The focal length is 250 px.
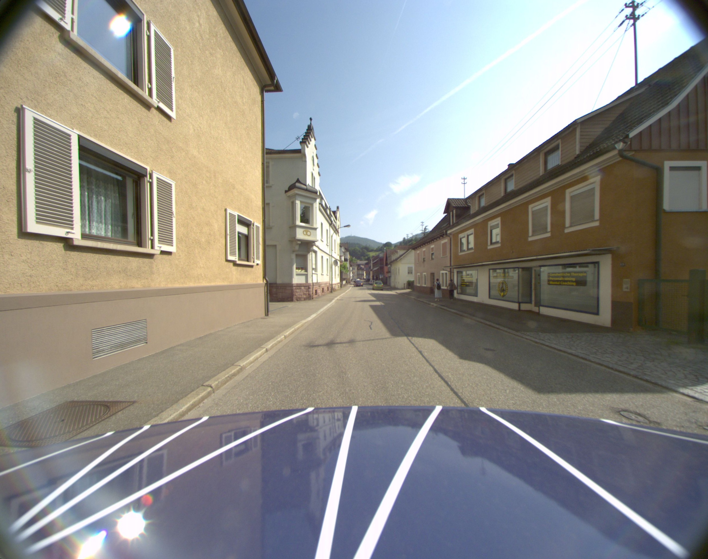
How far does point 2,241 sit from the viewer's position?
2.87 meters

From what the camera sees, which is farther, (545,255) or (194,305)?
(545,255)

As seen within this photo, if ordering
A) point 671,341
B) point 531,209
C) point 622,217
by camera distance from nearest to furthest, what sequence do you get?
1. point 671,341
2. point 622,217
3. point 531,209

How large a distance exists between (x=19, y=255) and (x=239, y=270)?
207 inches

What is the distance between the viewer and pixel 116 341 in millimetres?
4109

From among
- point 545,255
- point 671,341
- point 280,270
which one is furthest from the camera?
point 280,270

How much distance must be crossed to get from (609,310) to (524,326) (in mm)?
2327

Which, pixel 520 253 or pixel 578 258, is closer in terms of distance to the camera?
pixel 578 258

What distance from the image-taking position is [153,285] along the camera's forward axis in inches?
192

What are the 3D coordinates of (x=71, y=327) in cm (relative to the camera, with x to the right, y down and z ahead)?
(-397, 63, 348)

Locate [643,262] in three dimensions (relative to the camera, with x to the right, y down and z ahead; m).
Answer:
(7.97, -0.53, 6.87)

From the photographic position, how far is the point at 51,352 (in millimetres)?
3246

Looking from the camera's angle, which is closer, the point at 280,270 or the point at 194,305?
the point at 194,305

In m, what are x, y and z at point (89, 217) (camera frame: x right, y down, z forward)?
(-4.56, -1.11, 4.27)

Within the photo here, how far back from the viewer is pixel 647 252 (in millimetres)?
6861

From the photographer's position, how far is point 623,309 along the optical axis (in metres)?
7.15

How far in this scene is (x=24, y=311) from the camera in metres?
2.99

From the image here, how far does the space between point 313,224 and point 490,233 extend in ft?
37.9

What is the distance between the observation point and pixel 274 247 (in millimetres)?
18027

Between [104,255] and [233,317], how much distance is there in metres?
4.12

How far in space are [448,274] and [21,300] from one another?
21154 mm

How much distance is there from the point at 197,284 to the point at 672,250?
1274cm

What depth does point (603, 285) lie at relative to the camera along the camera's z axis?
7707 mm
